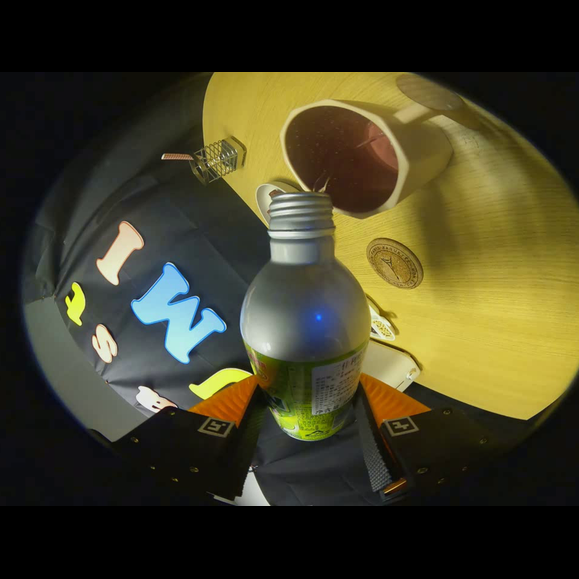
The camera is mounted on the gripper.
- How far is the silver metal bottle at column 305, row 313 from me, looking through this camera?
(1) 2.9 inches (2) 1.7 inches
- (1) 2.9 inches
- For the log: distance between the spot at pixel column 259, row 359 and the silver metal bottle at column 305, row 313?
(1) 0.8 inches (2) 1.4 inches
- (2) 1.4 inches
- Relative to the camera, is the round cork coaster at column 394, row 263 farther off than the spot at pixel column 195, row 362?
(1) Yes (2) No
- (2) No
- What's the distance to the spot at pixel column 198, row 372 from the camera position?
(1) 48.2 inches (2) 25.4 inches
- (2) 25.4 inches
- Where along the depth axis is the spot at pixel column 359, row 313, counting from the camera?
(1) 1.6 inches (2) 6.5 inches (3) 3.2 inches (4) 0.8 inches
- (3) 3.2 inches
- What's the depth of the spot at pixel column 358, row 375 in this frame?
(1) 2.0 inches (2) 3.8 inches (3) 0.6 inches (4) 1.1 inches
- (2) 3.8 inches
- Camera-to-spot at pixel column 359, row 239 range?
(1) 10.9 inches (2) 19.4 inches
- (1) 10.9 inches
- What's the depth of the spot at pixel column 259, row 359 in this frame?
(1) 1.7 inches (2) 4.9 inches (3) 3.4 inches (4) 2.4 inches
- (3) 3.4 inches
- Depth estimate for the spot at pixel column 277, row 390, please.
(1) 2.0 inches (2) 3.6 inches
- (2) 3.6 inches
